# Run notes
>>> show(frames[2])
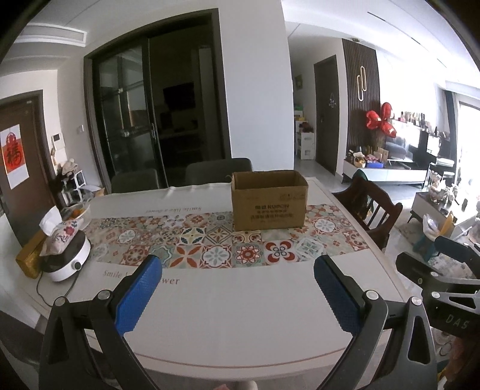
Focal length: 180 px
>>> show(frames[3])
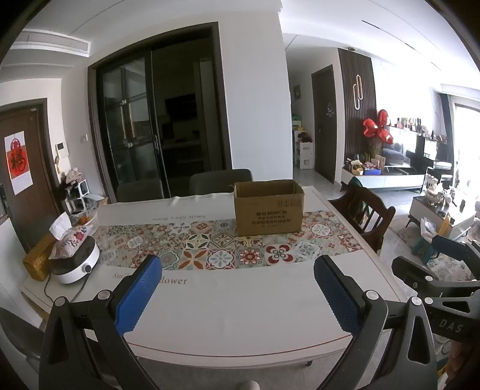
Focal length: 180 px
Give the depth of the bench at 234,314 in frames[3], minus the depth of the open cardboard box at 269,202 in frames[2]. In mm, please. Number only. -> -172
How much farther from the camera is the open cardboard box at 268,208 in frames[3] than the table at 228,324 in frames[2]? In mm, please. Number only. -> 270
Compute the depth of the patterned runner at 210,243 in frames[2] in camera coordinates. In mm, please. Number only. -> 556
